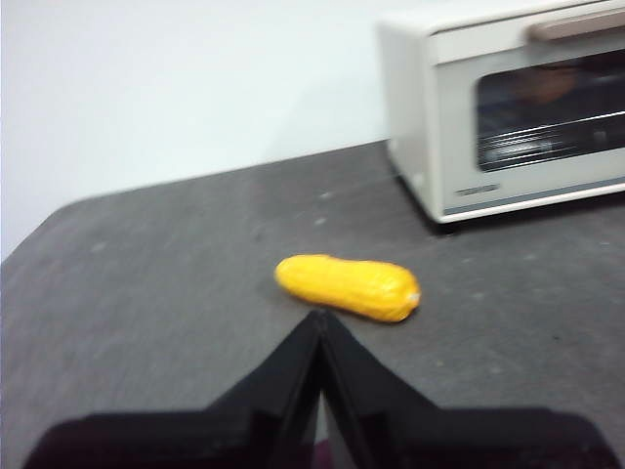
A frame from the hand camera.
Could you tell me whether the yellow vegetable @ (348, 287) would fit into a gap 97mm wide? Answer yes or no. yes
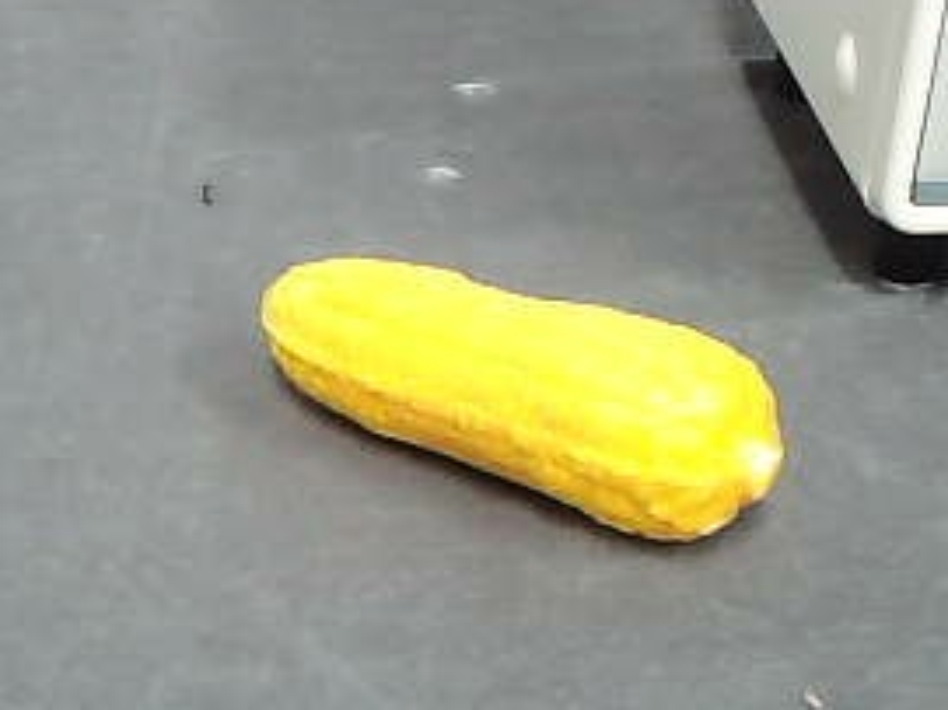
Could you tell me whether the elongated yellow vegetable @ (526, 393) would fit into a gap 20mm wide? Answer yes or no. no
